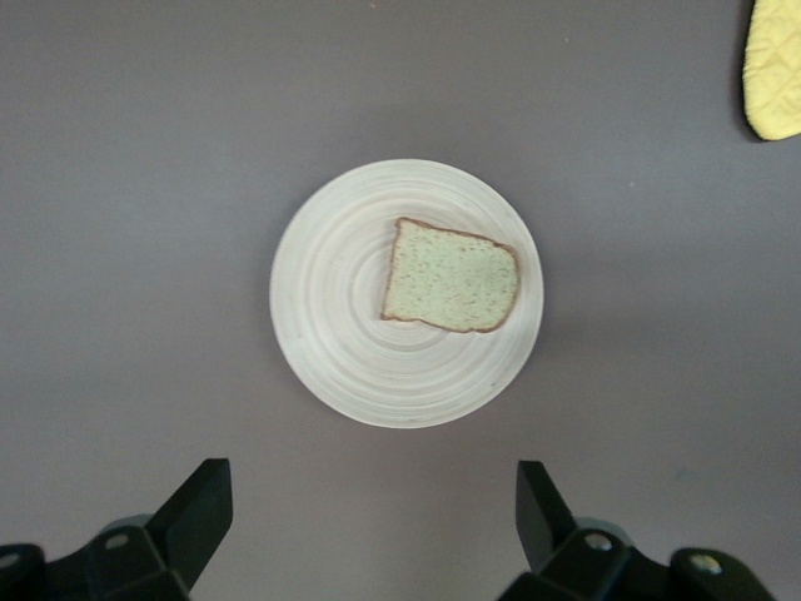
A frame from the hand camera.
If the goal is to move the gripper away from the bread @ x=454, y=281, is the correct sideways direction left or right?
left
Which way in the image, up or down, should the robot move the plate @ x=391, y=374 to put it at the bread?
up
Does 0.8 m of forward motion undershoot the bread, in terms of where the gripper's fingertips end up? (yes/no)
no
